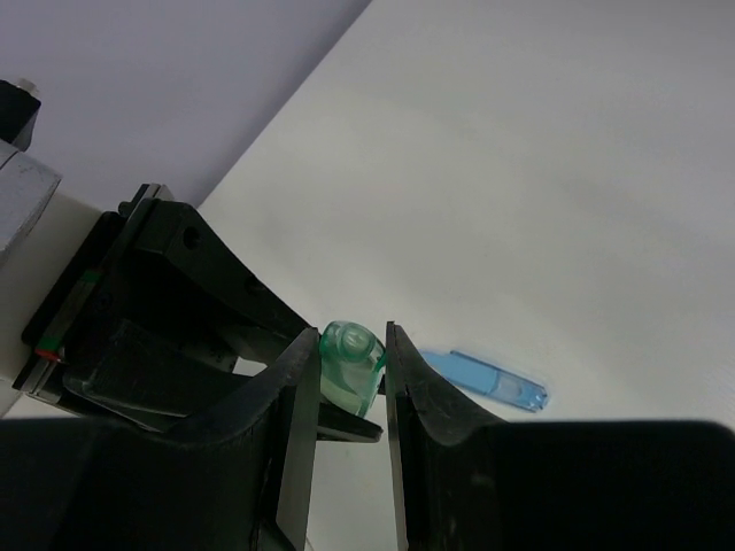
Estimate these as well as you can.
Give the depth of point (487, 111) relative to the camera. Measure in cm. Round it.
It's roughly 44 centimetres from the lens.
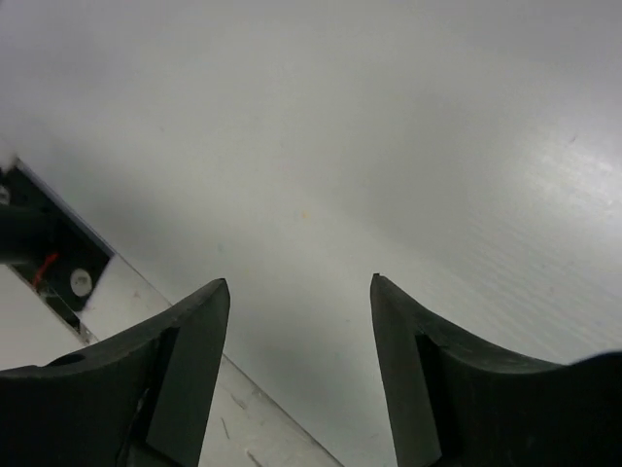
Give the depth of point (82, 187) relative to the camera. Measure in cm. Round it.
It's roughly 40 centimetres from the lens.
